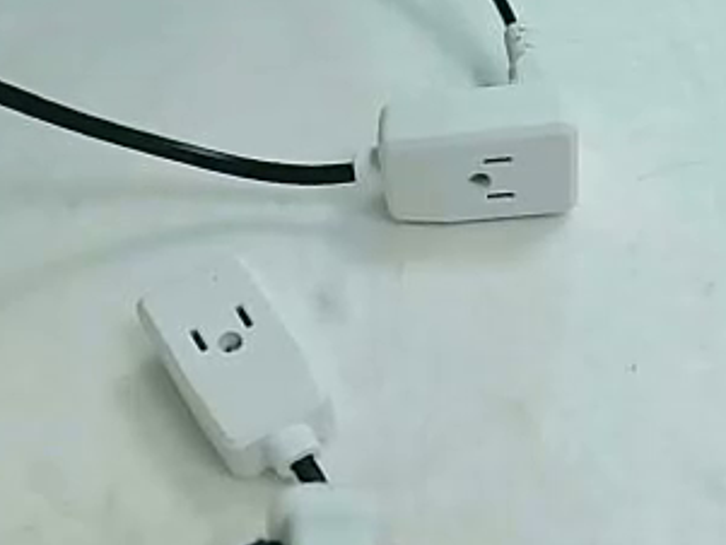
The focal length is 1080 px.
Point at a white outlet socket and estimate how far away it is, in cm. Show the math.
Position in the image: (235, 360)
Endpoints: (179, 394), (292, 334)
Apparent size = √((292 - 179)² + (394 - 334)²) = 128 px
Actual size ≈ 3.0 cm
Depth = focal length × actual size / apparent size = 1080 × 3.0 / 128 = 25.3 cm
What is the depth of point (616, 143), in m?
0.306
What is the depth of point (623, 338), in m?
0.268
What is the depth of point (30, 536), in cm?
25.4
